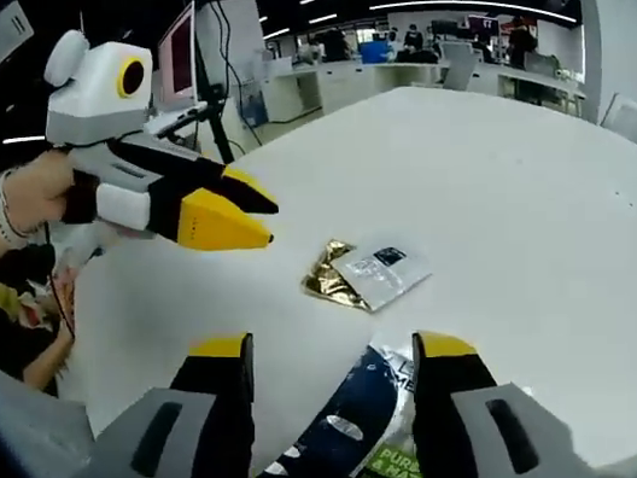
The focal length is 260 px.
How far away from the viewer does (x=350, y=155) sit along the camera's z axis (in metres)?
0.40

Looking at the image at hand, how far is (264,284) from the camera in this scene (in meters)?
0.22

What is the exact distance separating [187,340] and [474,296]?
23.5 centimetres

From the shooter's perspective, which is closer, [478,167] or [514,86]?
[478,167]

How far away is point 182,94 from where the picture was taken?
1.516 feet

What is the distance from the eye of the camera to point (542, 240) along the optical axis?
17.8 centimetres

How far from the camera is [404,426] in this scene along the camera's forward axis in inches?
4.29

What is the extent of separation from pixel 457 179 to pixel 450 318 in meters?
0.20

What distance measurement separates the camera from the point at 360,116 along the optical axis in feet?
1.86

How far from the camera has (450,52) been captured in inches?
81.80

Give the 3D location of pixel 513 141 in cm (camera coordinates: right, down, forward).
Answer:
(35.6, -17.3, 34.2)

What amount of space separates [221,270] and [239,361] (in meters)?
0.18

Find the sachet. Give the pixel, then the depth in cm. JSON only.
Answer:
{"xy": [366, 273], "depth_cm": 20.5}

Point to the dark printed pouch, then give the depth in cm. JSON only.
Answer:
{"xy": [354, 433], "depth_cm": 11.3}

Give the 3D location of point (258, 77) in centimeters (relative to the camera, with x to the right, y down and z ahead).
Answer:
(-90.0, -230.4, 309.5)

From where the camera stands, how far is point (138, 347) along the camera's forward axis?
0.19 metres

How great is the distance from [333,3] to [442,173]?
5.97m

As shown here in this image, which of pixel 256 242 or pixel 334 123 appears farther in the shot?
pixel 334 123

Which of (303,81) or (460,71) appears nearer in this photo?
(460,71)
